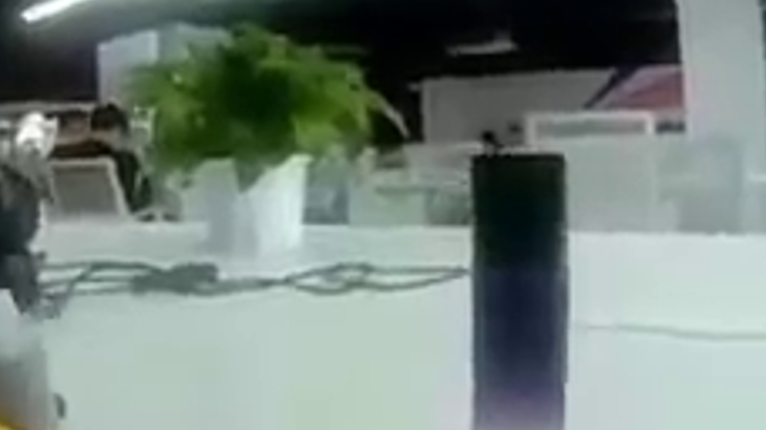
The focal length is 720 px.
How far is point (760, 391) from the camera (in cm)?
31.9
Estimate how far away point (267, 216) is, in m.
0.95
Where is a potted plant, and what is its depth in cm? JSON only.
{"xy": [253, 102], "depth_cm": 88.8}
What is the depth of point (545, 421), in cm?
20.6
